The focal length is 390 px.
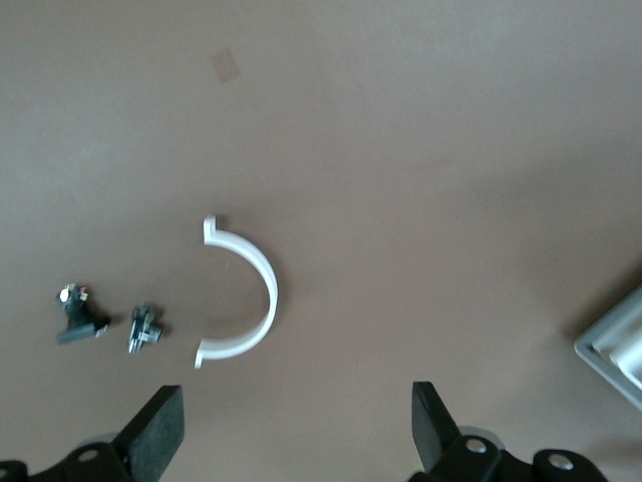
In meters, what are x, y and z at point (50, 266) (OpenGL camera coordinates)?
(-0.329, -0.026, -0.464)

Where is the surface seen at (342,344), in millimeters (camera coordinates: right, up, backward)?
(24, -131, -514)

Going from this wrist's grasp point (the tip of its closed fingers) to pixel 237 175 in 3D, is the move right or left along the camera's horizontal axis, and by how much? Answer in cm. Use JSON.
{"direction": "left", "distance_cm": 8.8}

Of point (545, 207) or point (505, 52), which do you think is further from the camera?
point (545, 207)

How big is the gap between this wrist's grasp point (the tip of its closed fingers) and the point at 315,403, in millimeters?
409

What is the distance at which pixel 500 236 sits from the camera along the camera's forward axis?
1.557ft

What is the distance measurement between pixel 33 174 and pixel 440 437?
0.496 meters

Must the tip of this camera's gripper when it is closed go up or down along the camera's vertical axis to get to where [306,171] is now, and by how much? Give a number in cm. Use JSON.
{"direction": "up", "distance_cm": 14.6}

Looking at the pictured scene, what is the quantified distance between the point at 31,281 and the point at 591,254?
27.33 inches

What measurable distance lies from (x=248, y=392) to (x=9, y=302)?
31.8cm

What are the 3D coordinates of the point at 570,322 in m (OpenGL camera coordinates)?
(0.330, -0.104, -0.517)

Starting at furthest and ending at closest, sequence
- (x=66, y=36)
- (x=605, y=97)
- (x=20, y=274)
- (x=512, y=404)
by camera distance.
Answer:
(x=512, y=404)
(x=20, y=274)
(x=605, y=97)
(x=66, y=36)

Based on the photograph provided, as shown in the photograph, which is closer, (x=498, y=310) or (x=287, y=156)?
(x=287, y=156)

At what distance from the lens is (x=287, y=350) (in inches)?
20.20

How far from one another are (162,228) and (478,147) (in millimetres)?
378

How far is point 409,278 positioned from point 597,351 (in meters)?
0.268

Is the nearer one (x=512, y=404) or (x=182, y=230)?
(x=182, y=230)

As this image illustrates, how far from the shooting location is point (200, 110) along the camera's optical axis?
1.365 feet

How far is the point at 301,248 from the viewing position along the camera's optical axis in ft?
1.540

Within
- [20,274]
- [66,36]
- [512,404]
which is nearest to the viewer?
[66,36]

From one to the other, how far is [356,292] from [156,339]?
258mm

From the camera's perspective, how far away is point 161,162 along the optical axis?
431mm

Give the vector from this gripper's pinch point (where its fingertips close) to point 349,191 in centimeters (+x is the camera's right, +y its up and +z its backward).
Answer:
(4.0, 12.5, -28.6)

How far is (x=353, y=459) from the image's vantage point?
57.6 cm

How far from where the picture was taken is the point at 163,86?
1.335 feet

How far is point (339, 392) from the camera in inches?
21.15

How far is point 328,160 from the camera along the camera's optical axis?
0.438 m
